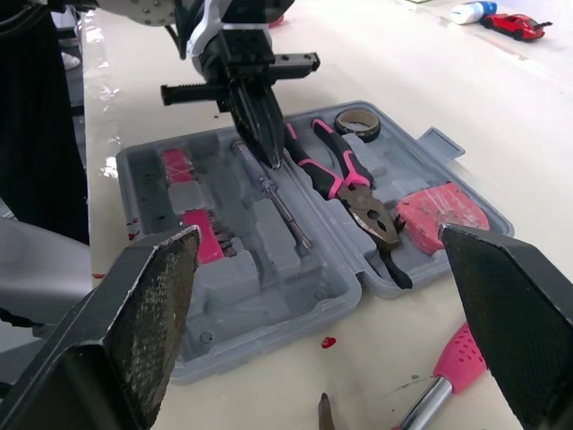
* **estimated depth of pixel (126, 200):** 240 mm
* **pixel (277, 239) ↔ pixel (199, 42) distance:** 153 mm
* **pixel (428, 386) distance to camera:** 184 mm
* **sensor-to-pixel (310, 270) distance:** 222 mm
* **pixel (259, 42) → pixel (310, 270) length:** 161 mm
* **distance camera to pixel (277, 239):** 232 mm
